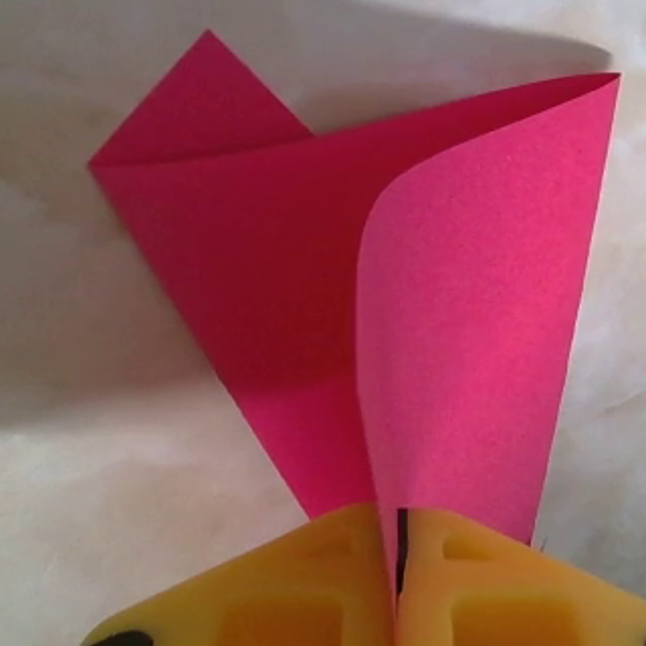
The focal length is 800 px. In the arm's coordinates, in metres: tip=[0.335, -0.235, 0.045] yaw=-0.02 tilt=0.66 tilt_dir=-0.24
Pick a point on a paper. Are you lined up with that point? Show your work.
Paper: pixel (372, 281)
Where the gripper would land if lowered vertically: (284, 418)
Offset right in the picture ≈ 0.014 m
Offset up in the picture ≈ 0.019 m
Picture right, in the arm's axes = (cos(yaw), sin(yaw)) = (cos(-0.02), sin(-0.02)) = (1.000, -0.020)
Picture up, in the arm's axes = (-sin(yaw), cos(yaw)) = (0.020, 1.000)
Move = offset right · picture right + offset up · picture up = 0.014 · (1.000, -0.020) + 0.019 · (0.020, 1.000) = (0.014, 0.019) m
New position = tip + move = (0.335, -0.235) + (0.014, 0.019) = (0.349, -0.216) m
Distance to move = √(0.014² + 0.019²) = 0.024 m
Lined up (within 0.02 m)? 0.024 ≥ 0.02, so no
